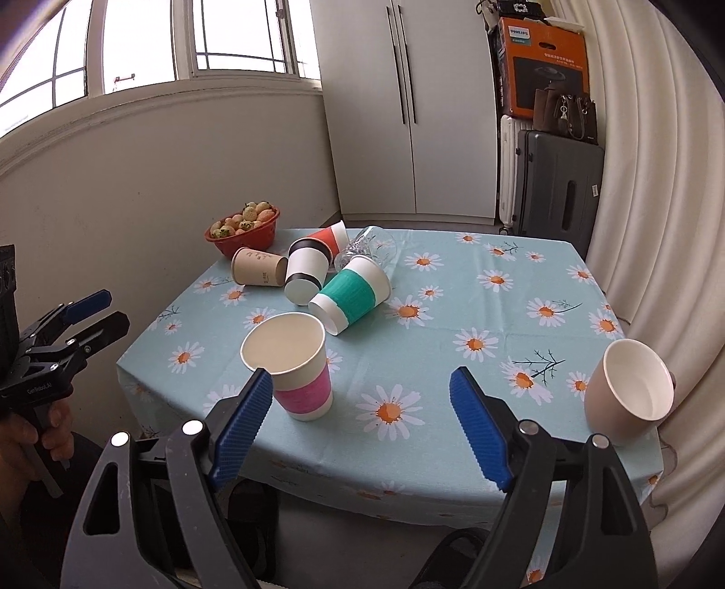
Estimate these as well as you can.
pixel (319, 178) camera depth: 5.1 feet.
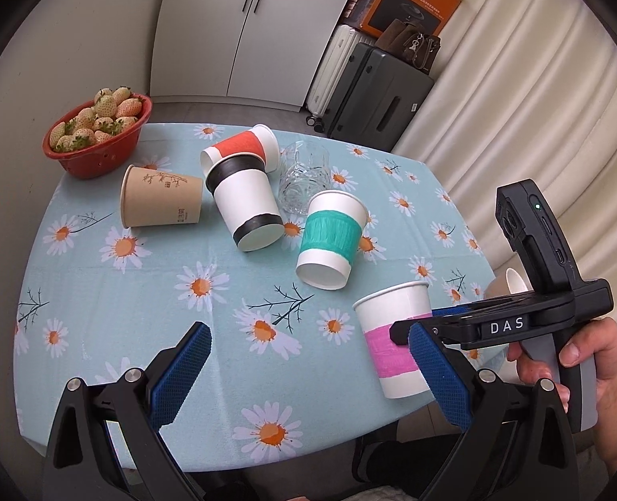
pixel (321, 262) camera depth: 0.8 feet.
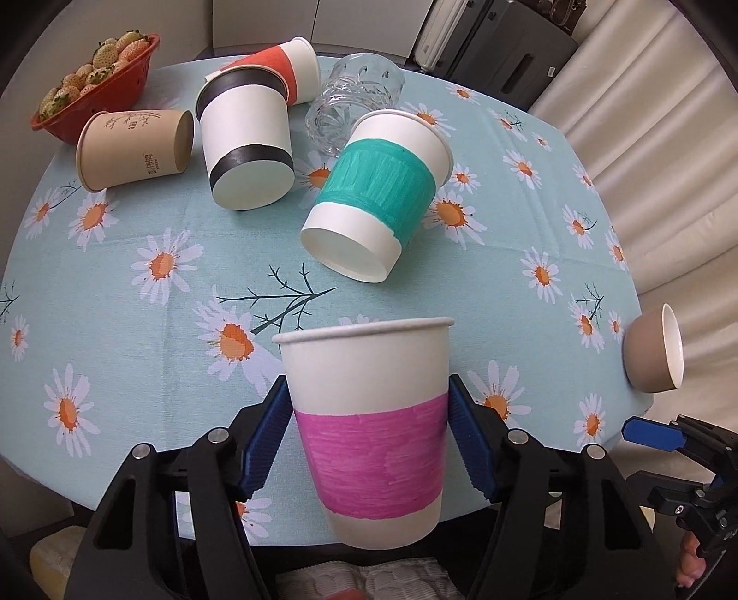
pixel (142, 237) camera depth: 0.5 feet.
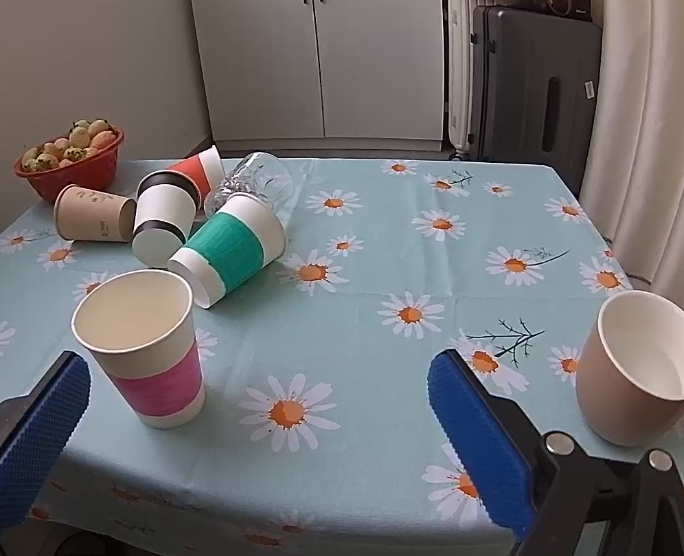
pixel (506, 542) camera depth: 0.7 feet.
